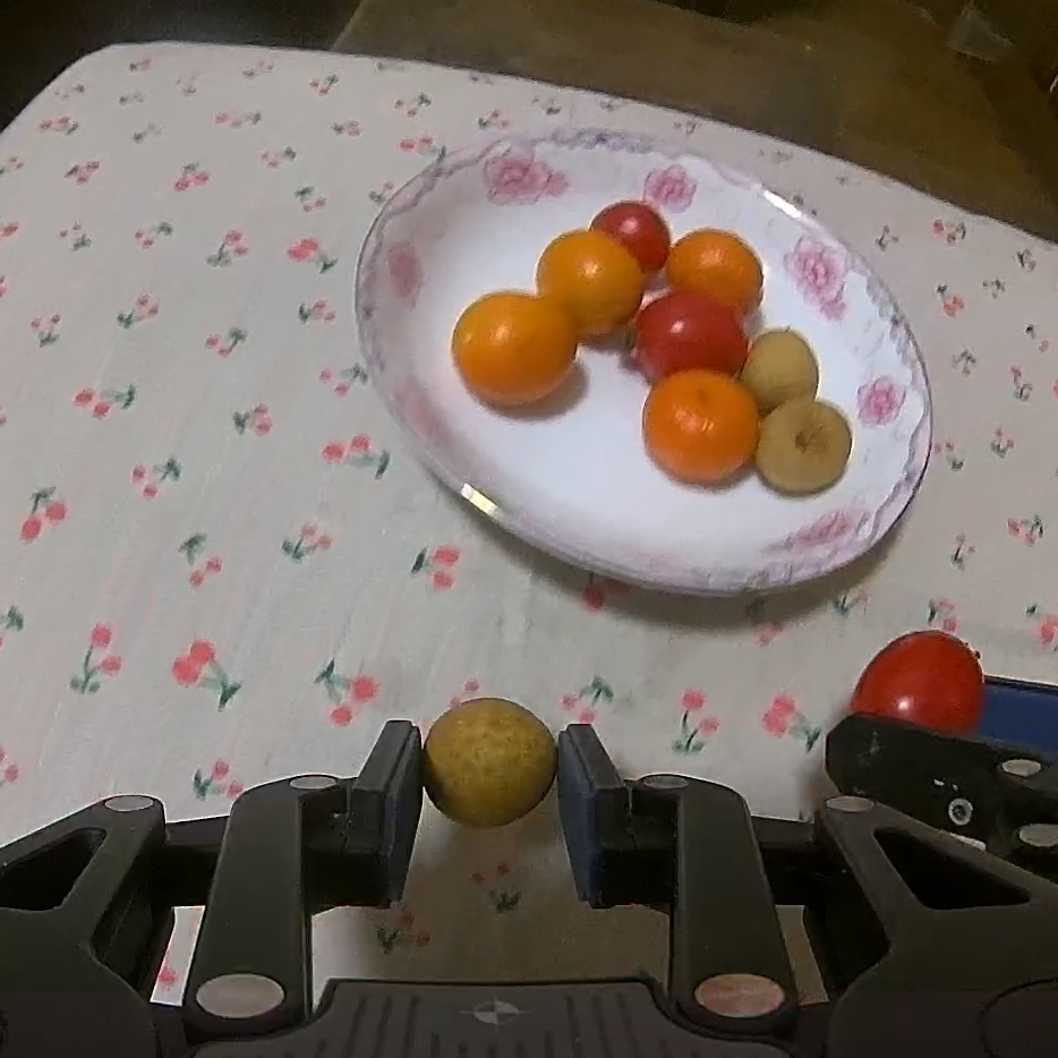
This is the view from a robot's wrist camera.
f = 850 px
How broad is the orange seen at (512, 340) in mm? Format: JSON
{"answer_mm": 36}
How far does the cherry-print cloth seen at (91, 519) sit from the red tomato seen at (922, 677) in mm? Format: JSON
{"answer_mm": 216}
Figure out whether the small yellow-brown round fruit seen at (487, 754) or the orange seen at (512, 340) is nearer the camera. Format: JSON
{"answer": "small yellow-brown round fruit"}
